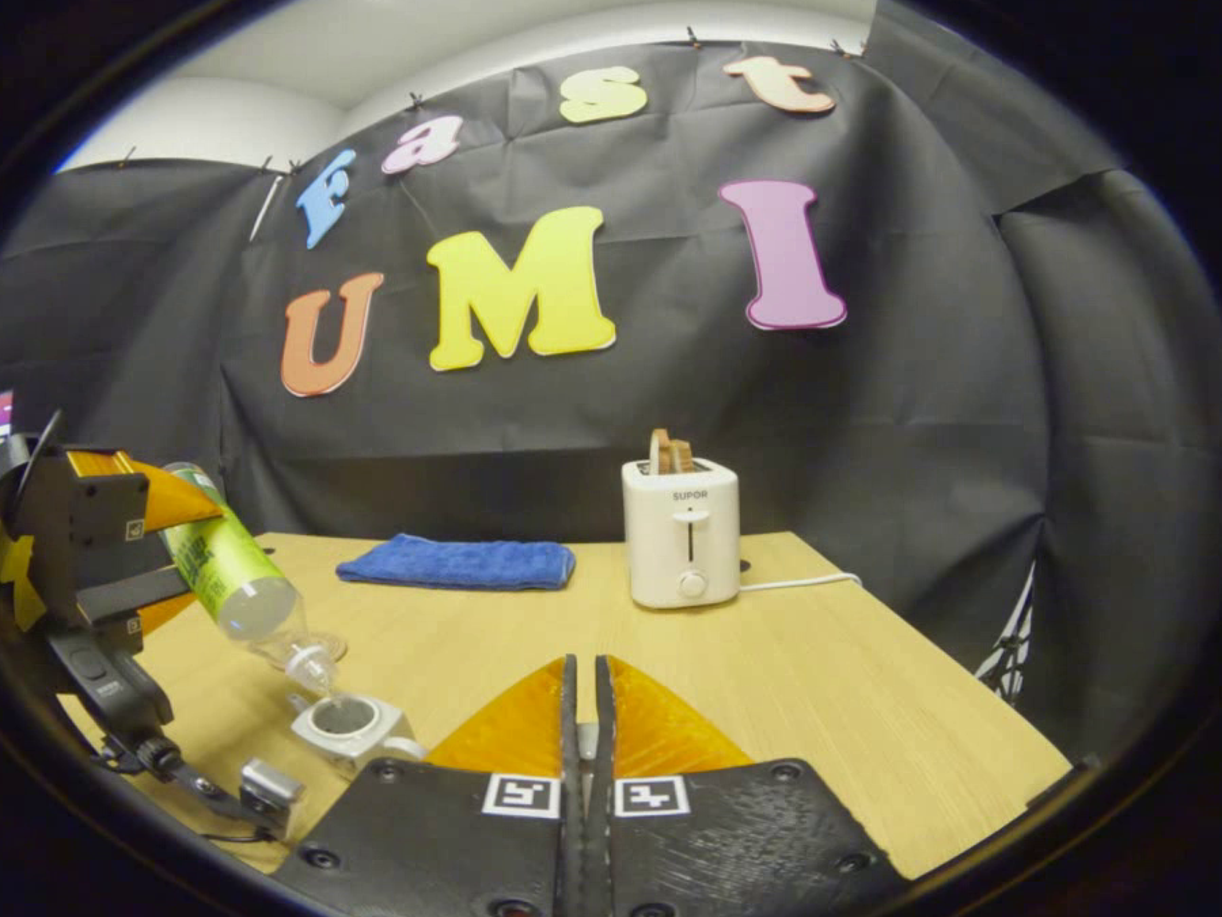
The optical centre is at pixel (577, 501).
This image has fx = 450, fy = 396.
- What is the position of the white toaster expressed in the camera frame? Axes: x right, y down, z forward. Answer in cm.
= (10.6, 0.9, 46.6)
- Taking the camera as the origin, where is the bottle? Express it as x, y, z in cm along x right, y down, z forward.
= (-21.9, 4.3, 19.2)
